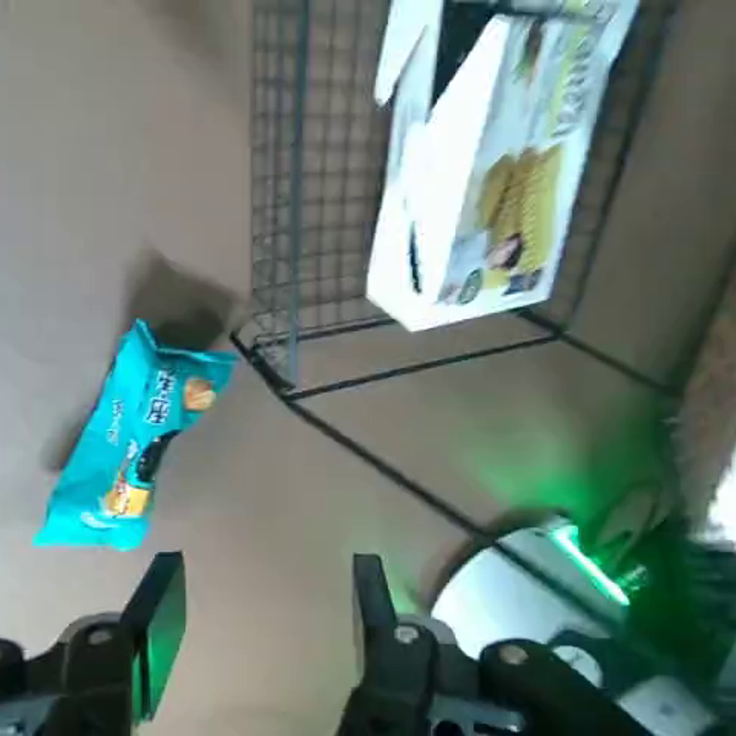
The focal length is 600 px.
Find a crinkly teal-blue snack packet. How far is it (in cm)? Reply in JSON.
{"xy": [126, 445], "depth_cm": 26.2}
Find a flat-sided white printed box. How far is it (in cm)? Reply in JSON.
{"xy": [502, 201], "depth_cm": 26.5}
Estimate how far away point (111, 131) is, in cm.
23.2
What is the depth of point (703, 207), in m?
0.43
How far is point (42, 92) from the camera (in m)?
0.21
